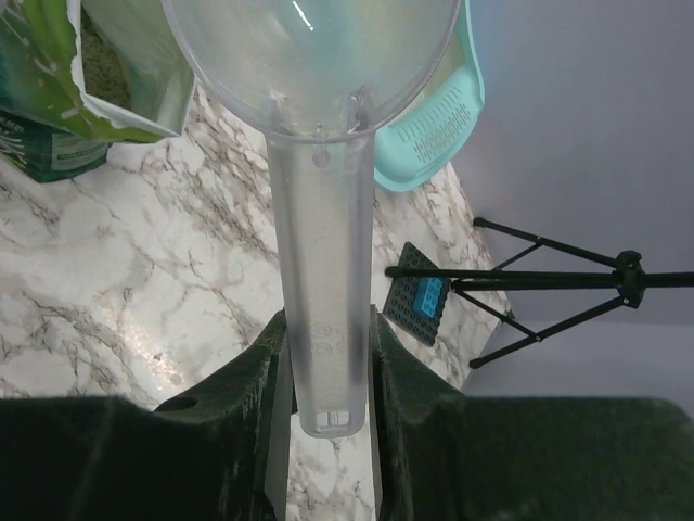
How do the spot at (270,208) and the spot at (500,371) compare, which is closer to the camera?
Answer:
The spot at (270,208).
How do the spot at (63,89) and the spot at (438,221) compare, which is closer to the camera?
Answer:
The spot at (63,89).
How do the spot at (213,165) and the spot at (672,329) compare, which is closer to the camera?
Answer:
The spot at (213,165).
How far does the spot at (190,90) lie from the point of view of this shot in millimetres?
Answer:
Around 238 mm.
For the log: distance between the spot at (270,208) and the spot at (500,371) in millimetres?
Answer:
Around 558 mm.
